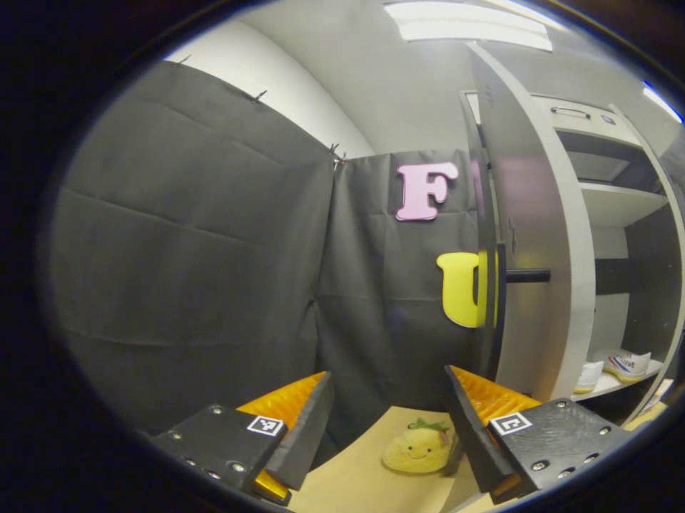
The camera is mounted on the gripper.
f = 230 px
How much farther away does the surface at (411, 156) sit than the surface at (234, 125) in metres? Format: JSON -> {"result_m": 0.47}
Out of the surface at (255, 393) and the surface at (370, 231), which one is the farther away? Format: JSON -> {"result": "surface at (370, 231)"}
Looking at this photo, what's the depth of the surface at (420, 311) in metres? Format: JSON -> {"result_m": 1.03}
How far would I have to move to get from the surface at (411, 156) to the surface at (234, 125) in a straight line in metres? Format: JSON -> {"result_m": 1.07}
Is the surface at (325, 230) out past 0.8 metres from the camera? Format: JSON -> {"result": true}
